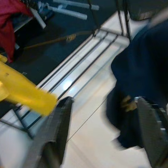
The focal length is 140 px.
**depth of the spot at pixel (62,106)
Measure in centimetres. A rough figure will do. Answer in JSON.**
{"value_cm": 9}

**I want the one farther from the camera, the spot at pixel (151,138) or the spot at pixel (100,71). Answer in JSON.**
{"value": "spot at pixel (100,71)"}

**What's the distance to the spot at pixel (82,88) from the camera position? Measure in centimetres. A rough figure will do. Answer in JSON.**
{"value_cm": 107}

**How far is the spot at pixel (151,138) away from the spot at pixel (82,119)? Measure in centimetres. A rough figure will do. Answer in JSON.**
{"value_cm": 87}

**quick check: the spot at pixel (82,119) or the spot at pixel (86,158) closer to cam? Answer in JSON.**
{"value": "spot at pixel (86,158)"}

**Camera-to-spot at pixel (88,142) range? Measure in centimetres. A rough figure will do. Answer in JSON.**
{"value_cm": 84}

